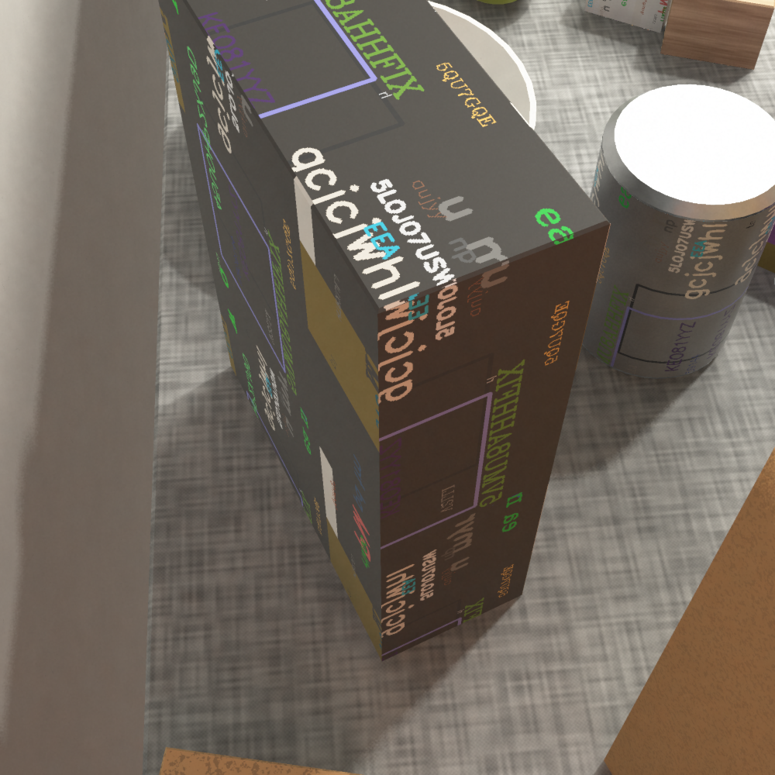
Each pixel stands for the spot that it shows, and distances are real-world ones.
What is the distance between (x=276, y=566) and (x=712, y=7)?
38.0cm

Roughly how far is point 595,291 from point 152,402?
0.784 metres

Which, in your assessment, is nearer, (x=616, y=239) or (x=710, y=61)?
(x=616, y=239)

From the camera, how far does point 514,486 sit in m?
0.356

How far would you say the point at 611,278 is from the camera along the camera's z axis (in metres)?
0.459

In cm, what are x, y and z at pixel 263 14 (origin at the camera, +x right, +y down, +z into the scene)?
(-3.4, -10.3, 30.8)

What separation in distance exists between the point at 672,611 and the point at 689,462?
2.75 inches

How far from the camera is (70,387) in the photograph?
0.813 meters

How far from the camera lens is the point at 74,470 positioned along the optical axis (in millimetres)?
805

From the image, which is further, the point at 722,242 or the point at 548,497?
the point at 548,497

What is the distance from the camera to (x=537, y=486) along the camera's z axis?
0.364m

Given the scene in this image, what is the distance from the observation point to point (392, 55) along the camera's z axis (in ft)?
0.978

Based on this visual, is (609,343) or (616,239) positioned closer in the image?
(616,239)

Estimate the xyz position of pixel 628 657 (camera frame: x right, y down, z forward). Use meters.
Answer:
(0.092, 0.103, 0.426)

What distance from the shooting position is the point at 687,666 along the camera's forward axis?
30.5 cm

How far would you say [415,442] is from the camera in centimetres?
30.3

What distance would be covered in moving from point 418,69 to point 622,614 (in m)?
0.239
